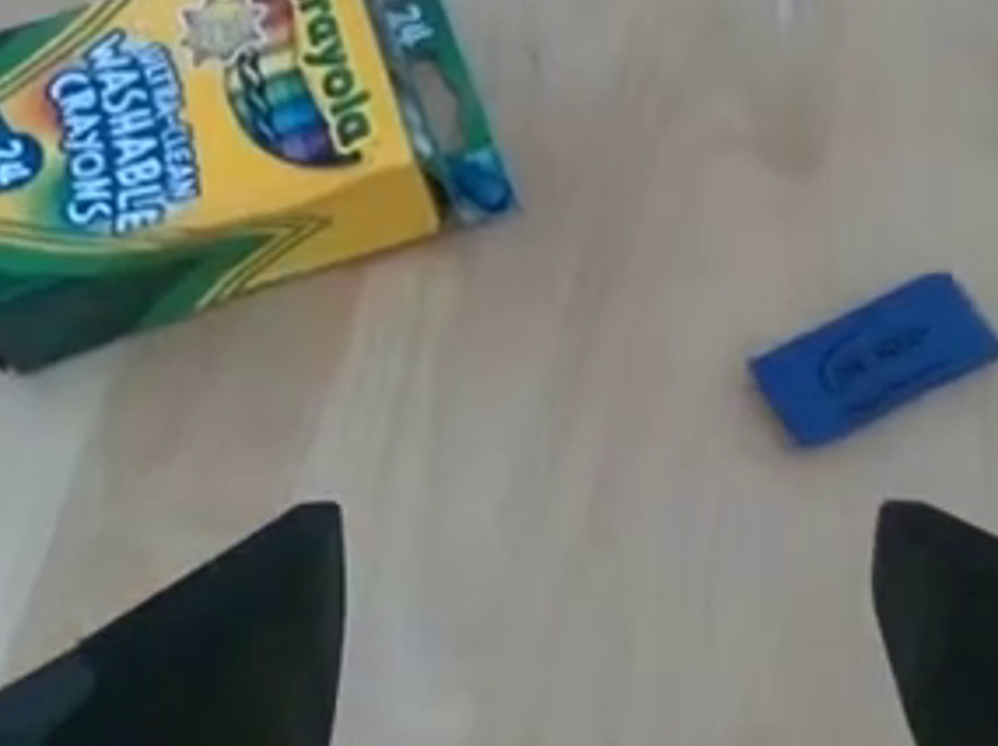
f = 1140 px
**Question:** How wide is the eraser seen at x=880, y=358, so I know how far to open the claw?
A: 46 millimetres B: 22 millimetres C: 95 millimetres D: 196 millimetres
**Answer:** B

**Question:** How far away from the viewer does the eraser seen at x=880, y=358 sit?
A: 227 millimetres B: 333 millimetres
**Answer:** A

